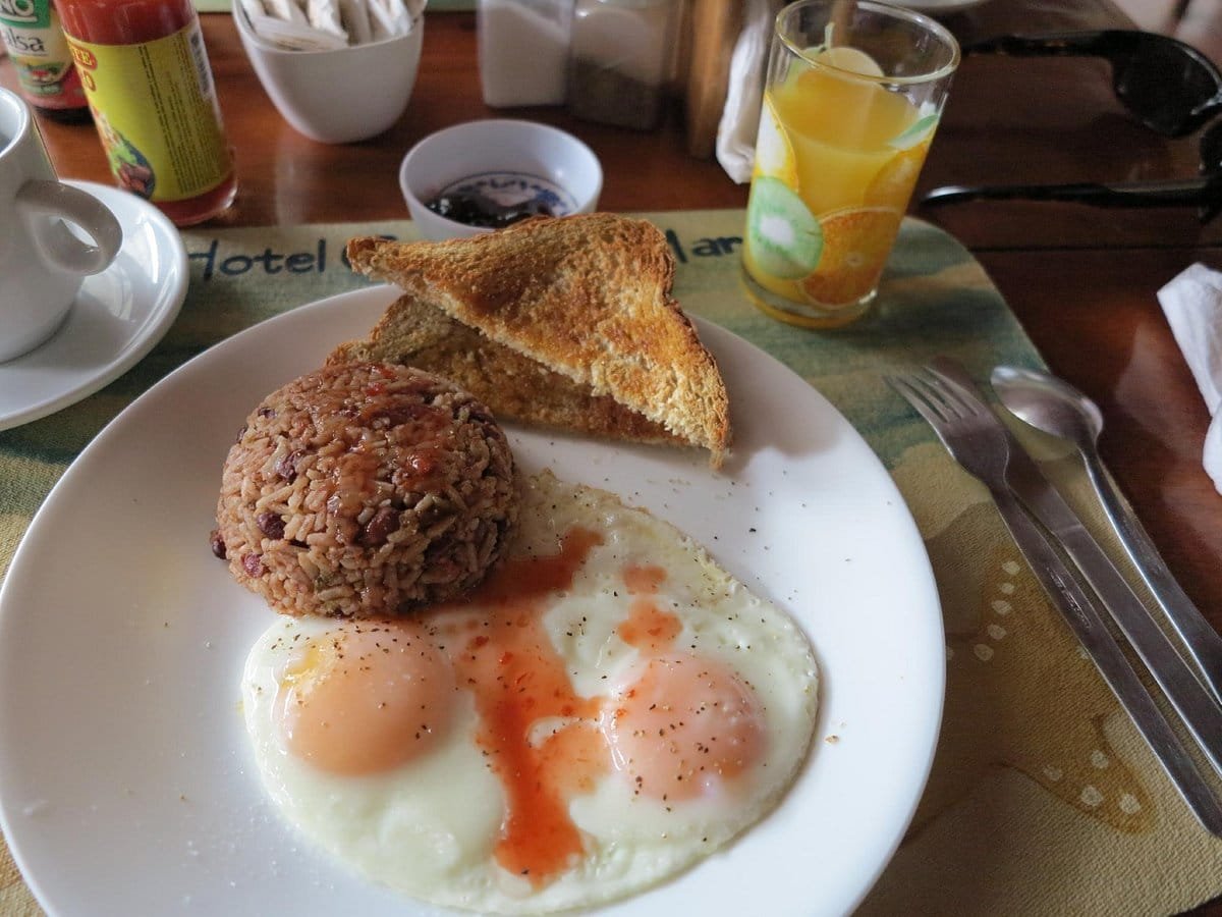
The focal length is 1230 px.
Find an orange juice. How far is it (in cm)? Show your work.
Pixel: (830, 178)
Opposite edges: (806, 301), (856, 51)
Apparent span = sqrt((856 - 806)^2 + (301 - 51)^2) = 255 px
True span: about 8.7 cm
Distance = focal length * true span / apparent span = 1230 * 8.7 / 255 = 42.0 cm
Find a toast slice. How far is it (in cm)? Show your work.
Pixel: (568, 316)
Opposite edges: (352, 238), (722, 381)
Apparent span = sqrt((722 - 352)^2 + (381 - 238)^2) = 397 px
True span: about 13.4 cm
Distance = focal length * true span / apparent span = 1230 * 13.4 / 397 = 41.5 cm
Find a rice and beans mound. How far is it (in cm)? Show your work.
Pixel: (366, 493)
Opposite edges: (216, 520), (512, 466)
Apparent span = sqrt((512 - 216)^2 + (520 - 466)^2) = 301 px
True span: about 8.7 cm
Distance = focal length * true span / apparent span = 1230 * 8.7 / 301 = 35.6 cm
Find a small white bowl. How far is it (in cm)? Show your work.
Pixel: (499, 170)
Opposite edges: (398, 177), (599, 165)
Apparent span = sqrt((599 - 398)^2 + (177 - 165)^2) = 201 px
True span: about 7.9 cm
Distance = focal length * true span / apparent span = 1230 * 7.9 / 201 = 48.3 cm
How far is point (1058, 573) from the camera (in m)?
0.376
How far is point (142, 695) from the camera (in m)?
0.333
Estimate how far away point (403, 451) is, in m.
0.358
